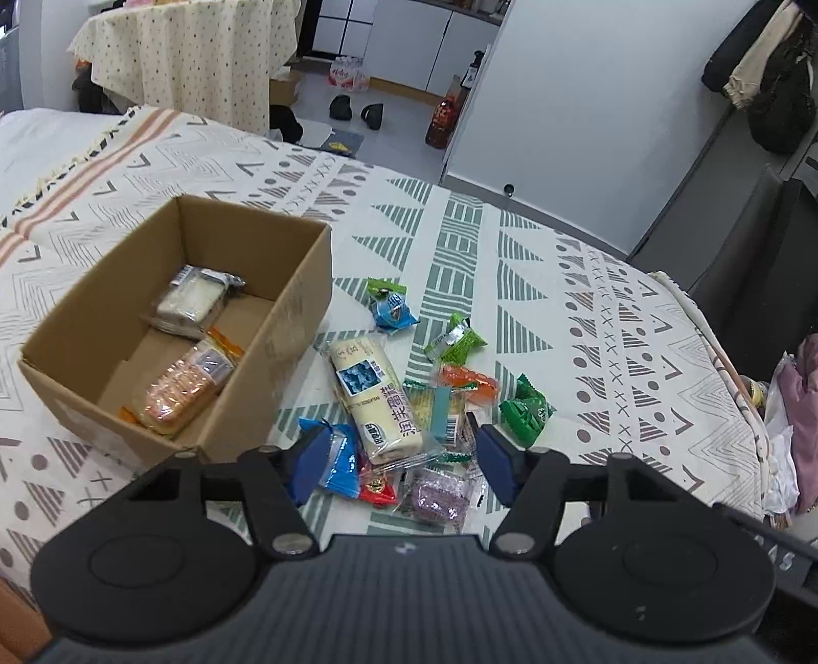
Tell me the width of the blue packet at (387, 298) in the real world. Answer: 3.7 centimeters.
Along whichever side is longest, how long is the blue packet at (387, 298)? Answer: 5.3 centimeters.
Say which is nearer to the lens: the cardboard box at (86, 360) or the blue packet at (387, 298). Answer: The cardboard box.
